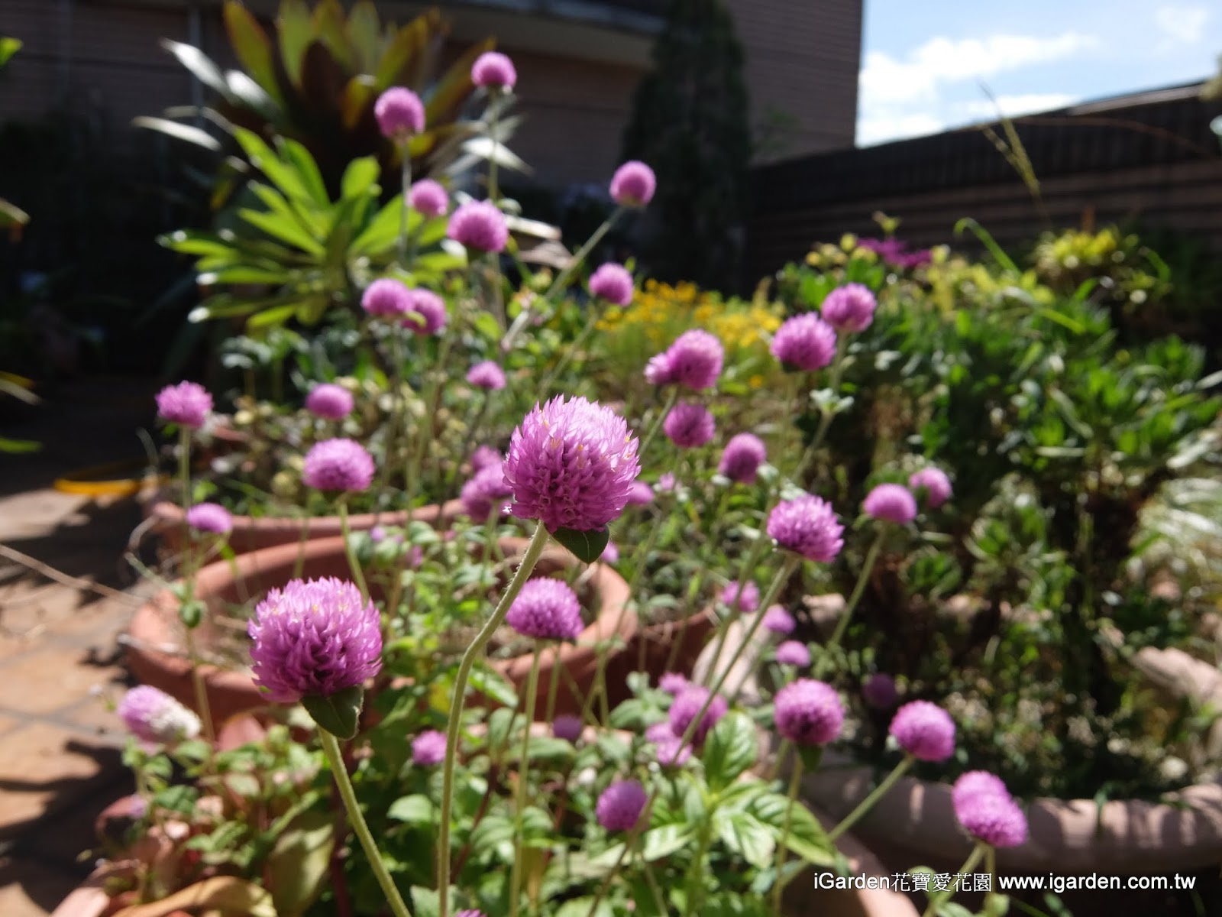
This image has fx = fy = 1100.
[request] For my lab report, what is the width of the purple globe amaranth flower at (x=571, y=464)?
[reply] roughly 2.5 cm
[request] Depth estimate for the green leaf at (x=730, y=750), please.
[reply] Close to 34.4 cm.
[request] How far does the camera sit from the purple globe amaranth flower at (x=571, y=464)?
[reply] Depth: 20.6 cm.
